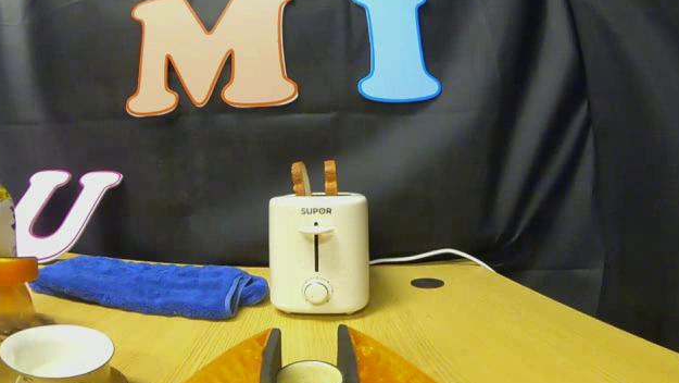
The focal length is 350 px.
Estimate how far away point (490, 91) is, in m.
0.667
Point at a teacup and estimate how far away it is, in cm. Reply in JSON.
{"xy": [59, 356], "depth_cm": 19.6}
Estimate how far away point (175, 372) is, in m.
0.272
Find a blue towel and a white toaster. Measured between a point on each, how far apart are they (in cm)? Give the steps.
Blue towel: at (179, 291), depth ≈ 45.6 cm
White toaster: at (319, 250), depth ≈ 43.0 cm
Difference in the image plane ≈ 21.9 cm
Depth difference = 45.6 - 43.0 = 2.6 cm
Straight-line distance = sqrt(difference in the image plane^2 + depth difference^2) = sqrt(21.9^2 + 2.6^2) = 22.1 cm
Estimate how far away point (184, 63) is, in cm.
71.1
